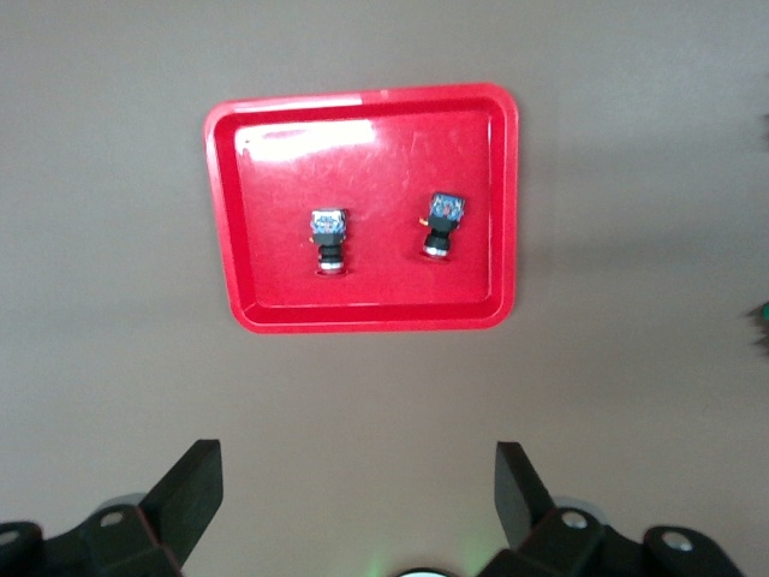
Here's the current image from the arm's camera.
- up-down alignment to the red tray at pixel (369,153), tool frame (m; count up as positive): 0.187
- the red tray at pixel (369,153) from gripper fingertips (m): 0.417
